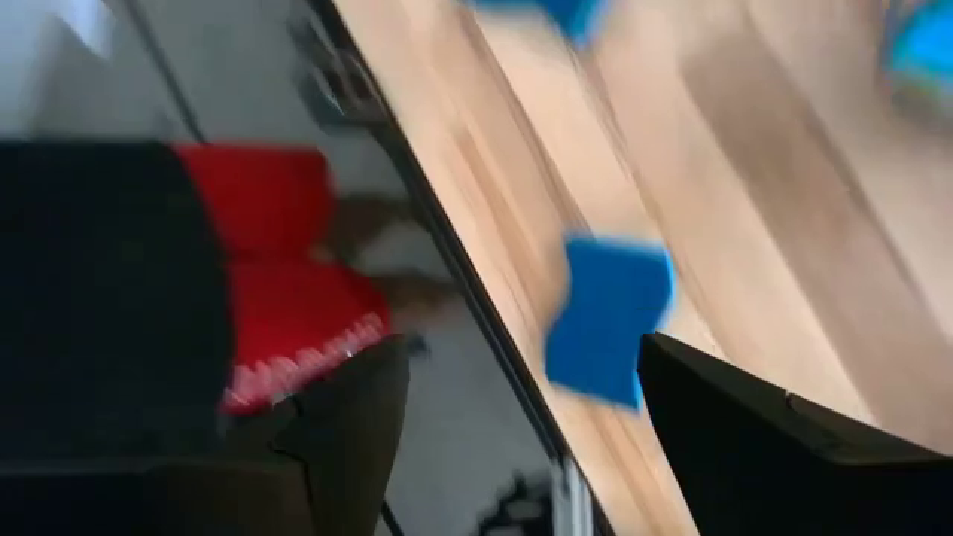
The blue sponge sits 12.1 inches from the camera.
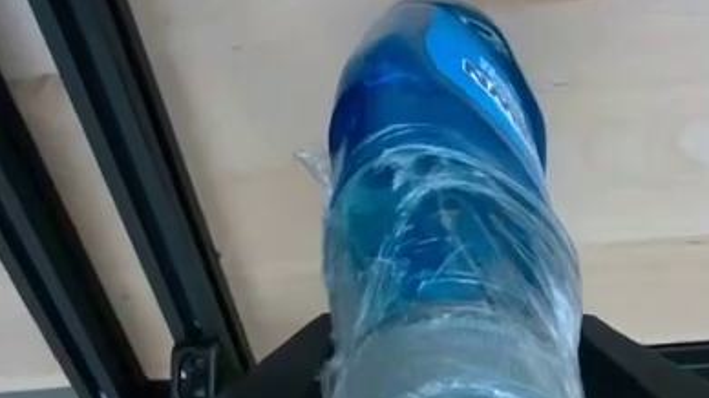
The black frame rail at (165, 240) sits 8.6 inches from the camera.
